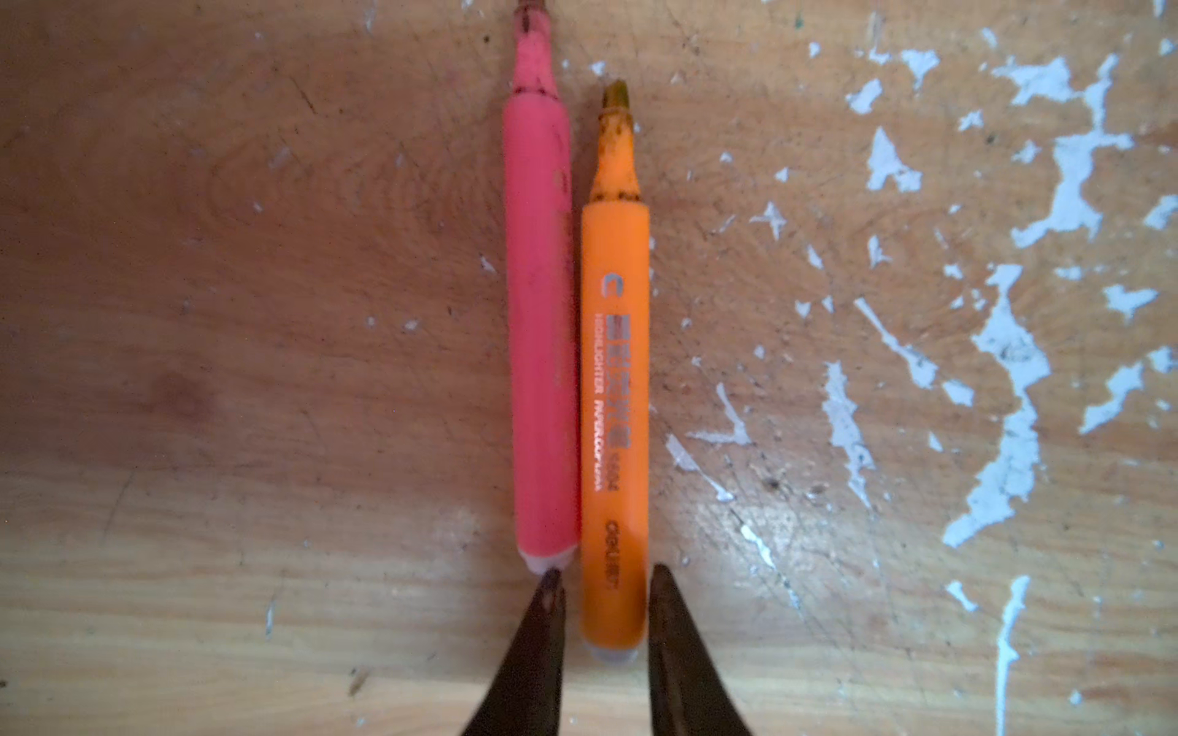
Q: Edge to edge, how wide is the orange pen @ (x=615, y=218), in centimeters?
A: Maybe 1.5 centimeters.
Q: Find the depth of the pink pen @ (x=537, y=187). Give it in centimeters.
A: Somewhere near 8.9 centimeters.
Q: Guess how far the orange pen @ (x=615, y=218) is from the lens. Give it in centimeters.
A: 8.8 centimeters or so.
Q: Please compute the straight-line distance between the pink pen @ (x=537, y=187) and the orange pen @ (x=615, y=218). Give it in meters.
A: I get 0.018 meters.
